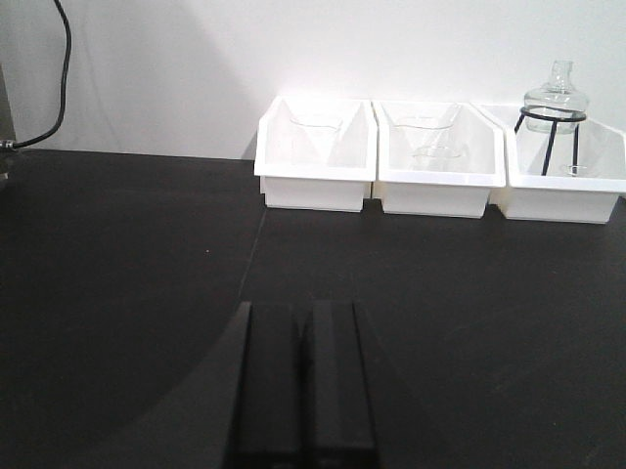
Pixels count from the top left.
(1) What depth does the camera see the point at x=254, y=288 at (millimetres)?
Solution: About 468 millimetres
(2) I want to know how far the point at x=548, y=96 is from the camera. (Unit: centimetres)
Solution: About 62.3 centimetres
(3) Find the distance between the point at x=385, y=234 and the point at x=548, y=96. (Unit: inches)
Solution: About 10.9 inches
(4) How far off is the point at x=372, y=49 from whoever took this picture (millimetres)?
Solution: About 759 millimetres
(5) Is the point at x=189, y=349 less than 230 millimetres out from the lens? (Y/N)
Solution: N
